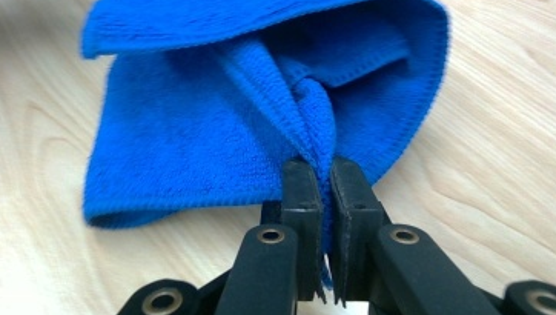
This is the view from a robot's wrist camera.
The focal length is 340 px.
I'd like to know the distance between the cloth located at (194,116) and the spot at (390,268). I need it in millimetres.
89 millimeters.

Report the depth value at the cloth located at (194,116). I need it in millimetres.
123 millimeters.

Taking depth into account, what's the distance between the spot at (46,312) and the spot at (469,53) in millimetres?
238 millimeters.

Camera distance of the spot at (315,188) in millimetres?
84 millimeters.

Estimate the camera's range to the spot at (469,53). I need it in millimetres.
186 millimeters.

